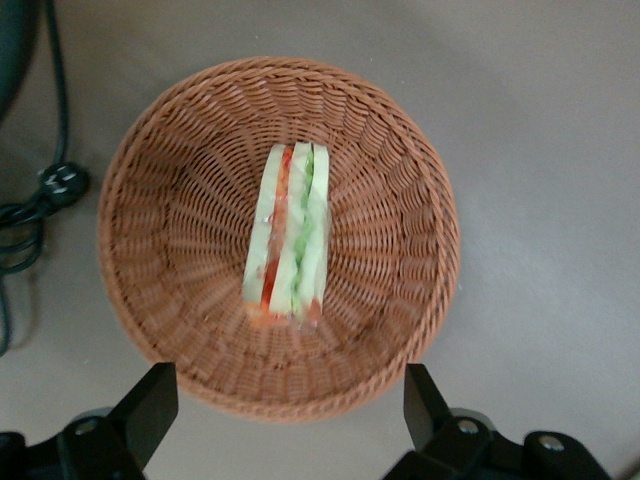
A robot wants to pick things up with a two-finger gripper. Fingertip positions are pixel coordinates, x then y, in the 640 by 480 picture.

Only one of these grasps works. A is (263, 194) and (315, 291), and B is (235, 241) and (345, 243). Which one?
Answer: B

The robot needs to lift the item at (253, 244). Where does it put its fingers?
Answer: [[236, 243], [344, 242]]

